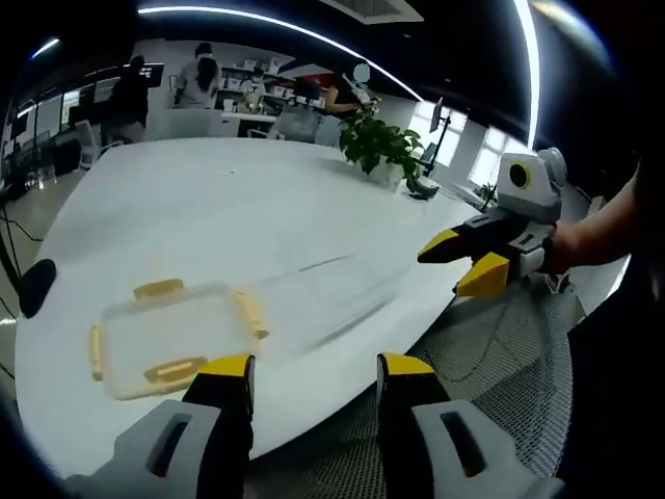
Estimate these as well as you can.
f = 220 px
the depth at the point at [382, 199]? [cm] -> 67.3 cm
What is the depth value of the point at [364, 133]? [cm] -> 76.5 cm
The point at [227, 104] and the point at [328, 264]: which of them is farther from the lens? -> the point at [227, 104]
